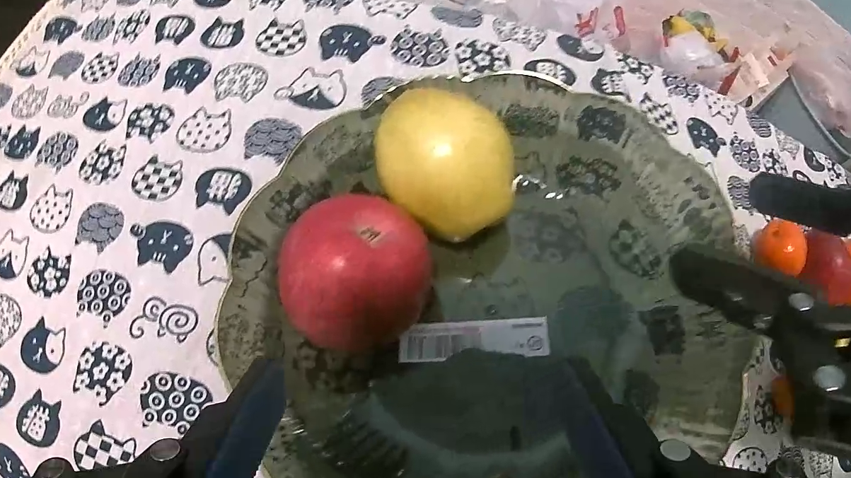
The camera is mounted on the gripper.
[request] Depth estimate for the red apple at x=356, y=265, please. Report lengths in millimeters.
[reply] About 170 mm.
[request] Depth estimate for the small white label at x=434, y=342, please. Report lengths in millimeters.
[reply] About 211 mm.
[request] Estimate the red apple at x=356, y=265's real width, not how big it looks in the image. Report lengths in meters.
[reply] Around 0.065 m across.
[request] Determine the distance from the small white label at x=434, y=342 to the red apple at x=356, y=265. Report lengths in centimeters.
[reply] 6.6 cm or so.
